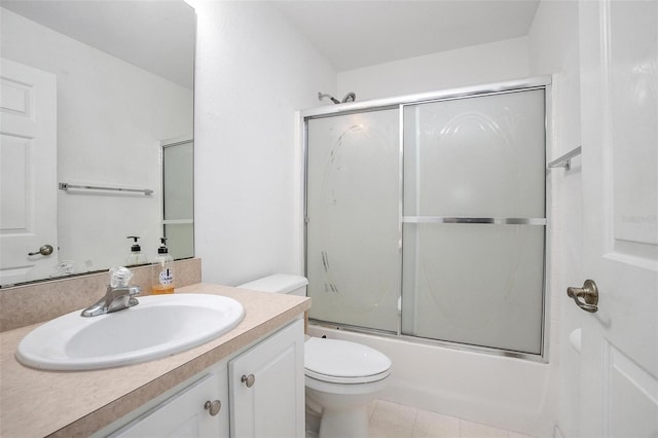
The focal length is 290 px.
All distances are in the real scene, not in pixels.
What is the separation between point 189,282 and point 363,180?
3.98 ft

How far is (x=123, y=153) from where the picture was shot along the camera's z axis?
40.7 inches

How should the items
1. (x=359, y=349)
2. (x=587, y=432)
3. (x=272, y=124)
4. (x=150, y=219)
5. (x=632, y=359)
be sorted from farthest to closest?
(x=272, y=124), (x=359, y=349), (x=150, y=219), (x=587, y=432), (x=632, y=359)

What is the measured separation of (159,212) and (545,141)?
190 cm

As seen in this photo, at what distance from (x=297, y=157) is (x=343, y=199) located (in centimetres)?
47

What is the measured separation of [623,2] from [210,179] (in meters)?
1.44

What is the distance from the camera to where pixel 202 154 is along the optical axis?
53.9 inches

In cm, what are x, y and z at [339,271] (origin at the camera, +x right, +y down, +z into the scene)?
(8, 37, 204)

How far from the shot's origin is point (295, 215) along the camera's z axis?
2131 millimetres

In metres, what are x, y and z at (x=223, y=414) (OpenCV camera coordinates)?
(-0.26, 0.47, 0.71)

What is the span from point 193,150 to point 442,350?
173 centimetres

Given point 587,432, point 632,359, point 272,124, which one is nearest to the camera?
point 632,359

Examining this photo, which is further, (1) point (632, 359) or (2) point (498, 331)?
(2) point (498, 331)

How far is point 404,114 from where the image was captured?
1851 mm

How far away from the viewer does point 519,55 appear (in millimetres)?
2207

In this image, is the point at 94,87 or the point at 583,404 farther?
the point at 94,87

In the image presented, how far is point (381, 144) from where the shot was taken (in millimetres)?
1915

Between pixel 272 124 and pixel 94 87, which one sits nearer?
pixel 94 87

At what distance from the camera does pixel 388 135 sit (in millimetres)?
1899

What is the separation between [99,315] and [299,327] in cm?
58

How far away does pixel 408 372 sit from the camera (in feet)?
5.90

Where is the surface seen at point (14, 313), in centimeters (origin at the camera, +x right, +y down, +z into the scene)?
(-83, 25, 77)

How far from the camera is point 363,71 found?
2688mm
